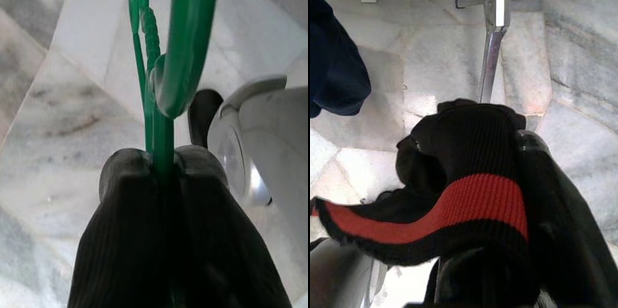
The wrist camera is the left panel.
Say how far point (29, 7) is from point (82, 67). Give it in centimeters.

About 15.8cm

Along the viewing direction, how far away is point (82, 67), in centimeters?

About 62.0cm

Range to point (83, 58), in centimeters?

About 61.7cm

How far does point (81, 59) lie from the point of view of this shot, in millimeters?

About 618mm

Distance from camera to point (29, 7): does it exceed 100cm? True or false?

False

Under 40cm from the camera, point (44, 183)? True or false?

False

